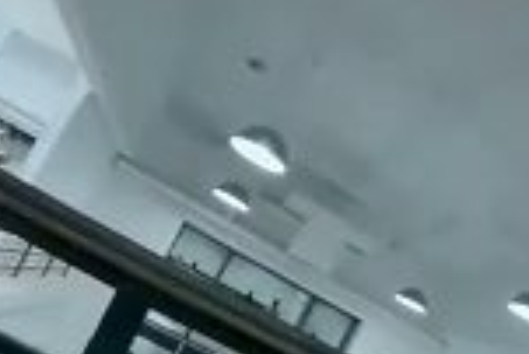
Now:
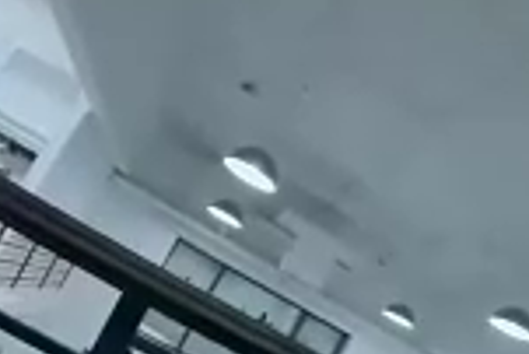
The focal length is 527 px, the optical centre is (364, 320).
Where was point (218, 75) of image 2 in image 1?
[223, 51]
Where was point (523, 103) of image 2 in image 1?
out of view
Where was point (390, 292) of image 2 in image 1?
[403, 276]
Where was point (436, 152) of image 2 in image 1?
[453, 130]
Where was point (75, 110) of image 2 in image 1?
[75, 92]
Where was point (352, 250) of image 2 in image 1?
[363, 233]
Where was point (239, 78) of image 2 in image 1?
[247, 55]
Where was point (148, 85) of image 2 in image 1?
[151, 64]
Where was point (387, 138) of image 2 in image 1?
[401, 116]
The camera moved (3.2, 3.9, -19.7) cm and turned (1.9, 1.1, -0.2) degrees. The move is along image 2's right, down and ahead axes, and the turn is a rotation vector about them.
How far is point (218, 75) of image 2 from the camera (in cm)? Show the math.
Match in image 1: (223, 51)
Lens distortion: too large to triangulate
Depth: about 440.2 cm
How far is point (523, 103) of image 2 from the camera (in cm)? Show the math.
Match in image 1: out of view, so can't triangulate
Depth: about 335.7 cm
